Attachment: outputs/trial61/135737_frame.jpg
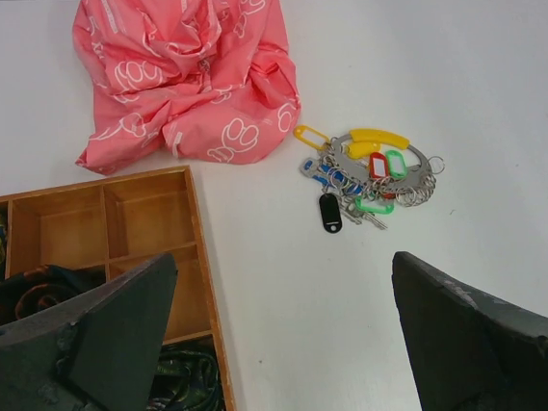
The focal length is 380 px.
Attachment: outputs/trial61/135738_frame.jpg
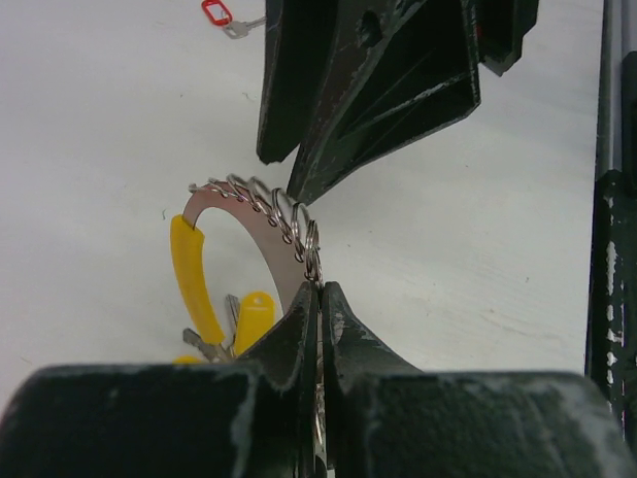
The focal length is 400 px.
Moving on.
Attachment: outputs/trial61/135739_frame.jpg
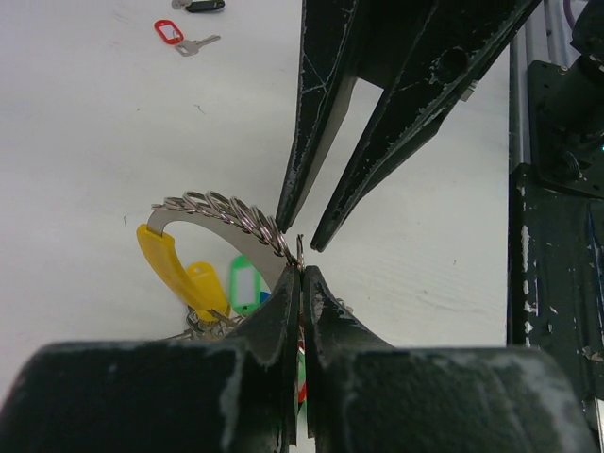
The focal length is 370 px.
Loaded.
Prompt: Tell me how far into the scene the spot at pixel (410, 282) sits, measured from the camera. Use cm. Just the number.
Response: 28.6

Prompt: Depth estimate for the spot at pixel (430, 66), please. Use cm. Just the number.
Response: 10.2

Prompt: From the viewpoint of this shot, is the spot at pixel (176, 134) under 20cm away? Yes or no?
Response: No

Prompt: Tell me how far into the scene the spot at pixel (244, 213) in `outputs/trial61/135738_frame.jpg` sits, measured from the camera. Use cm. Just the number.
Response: 14.6

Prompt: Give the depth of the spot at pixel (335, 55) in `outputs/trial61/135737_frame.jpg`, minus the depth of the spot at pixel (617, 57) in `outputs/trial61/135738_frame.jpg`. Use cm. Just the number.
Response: 11.7

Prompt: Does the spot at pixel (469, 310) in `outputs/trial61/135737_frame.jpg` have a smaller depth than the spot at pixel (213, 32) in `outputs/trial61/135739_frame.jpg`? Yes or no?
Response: Yes

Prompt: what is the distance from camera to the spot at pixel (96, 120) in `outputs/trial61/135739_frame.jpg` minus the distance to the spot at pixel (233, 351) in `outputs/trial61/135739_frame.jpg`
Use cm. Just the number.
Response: 30.4

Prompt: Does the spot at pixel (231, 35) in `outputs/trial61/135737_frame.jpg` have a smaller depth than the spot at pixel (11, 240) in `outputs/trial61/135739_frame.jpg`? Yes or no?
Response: No

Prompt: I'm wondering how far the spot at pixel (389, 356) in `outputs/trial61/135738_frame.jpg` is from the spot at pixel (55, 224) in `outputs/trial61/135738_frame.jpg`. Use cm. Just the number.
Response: 28.9

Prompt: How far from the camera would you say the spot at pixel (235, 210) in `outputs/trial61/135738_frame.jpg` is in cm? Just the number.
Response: 14.8

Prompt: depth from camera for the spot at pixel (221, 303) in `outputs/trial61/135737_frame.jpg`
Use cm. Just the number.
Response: 38.5

